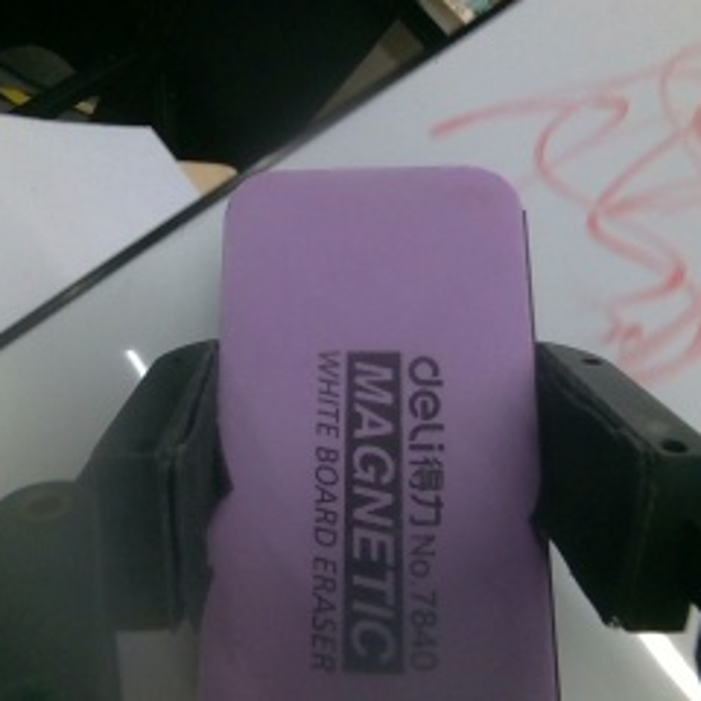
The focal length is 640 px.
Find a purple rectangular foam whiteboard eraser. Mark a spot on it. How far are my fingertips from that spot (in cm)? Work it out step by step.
Where the fingertips would meet: at (367, 387), depth ≈ 11.2 cm
Purple rectangular foam whiteboard eraser: at (381, 594), depth ≈ 8.4 cm
Ahead = object depth - fingertip depth = 8.4 - 11.2 = -2.8 cm
Right of the fingertips ≈ 0.0 cm
Down from the fingertips ≈ 2.6 cm
Total distance = √(ahead² + right² + down²) = √((-2.8)² + 0.0² + 2.6²) = 3.8 cm
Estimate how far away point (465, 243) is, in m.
0.09
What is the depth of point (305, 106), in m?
1.17
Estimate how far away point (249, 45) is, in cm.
118.0
